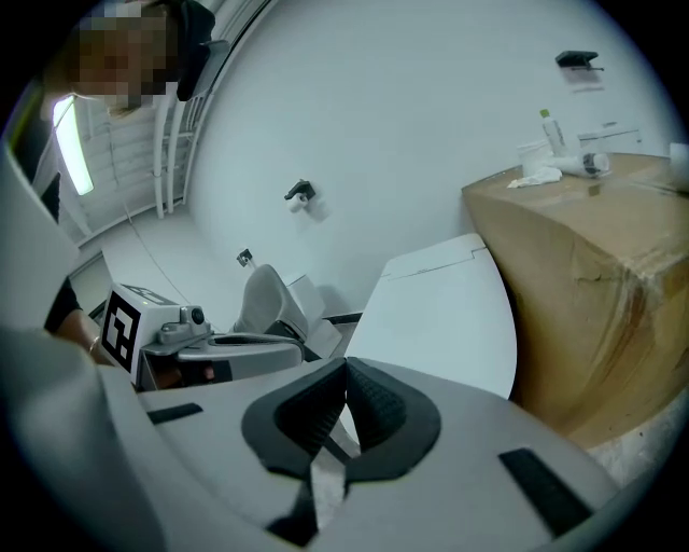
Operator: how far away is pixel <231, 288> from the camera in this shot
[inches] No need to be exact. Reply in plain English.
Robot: Seen from the camera, pixel <231, 288> lies at a depth of 89 inches.
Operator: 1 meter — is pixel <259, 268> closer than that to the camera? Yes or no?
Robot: Yes.
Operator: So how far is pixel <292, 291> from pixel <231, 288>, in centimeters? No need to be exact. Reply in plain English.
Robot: From pixel <292, 291> to pixel <231, 288> it is 190 centimeters.
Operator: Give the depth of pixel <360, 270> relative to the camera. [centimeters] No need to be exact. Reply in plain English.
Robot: The estimated depth of pixel <360, 270> from the camera is 109 centimeters.
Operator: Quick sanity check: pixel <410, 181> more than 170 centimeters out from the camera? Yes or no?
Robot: No.
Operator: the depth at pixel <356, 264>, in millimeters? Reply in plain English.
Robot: Pixel <356, 264> appears at a camera distance of 1081 millimeters.
